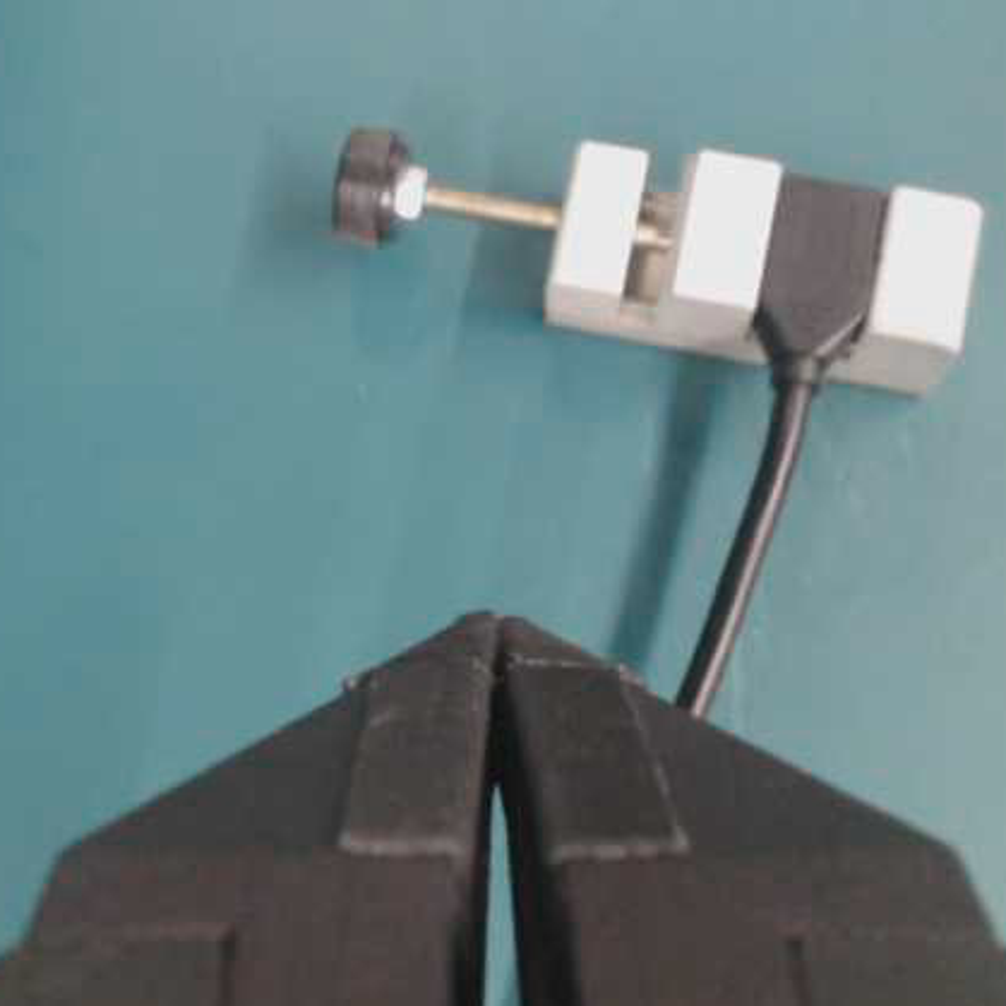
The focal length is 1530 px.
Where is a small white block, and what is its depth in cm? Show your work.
Position in the image: (601, 210)
Edges: (578, 324), (614, 145)
Size in pixels = √((614 - 578)² + (324 - 145)²) = 183 px
Real size ≈ 2.9 cm
Depth = focal length · real size / size in pixels = 1530 · 2.9 / 183 = 24.2 cm
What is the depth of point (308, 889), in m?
0.079
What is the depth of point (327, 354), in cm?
25.8
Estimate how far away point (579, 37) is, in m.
0.271
